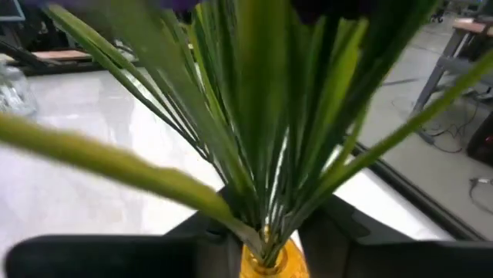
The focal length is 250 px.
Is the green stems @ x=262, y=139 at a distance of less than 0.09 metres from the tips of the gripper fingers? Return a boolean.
True
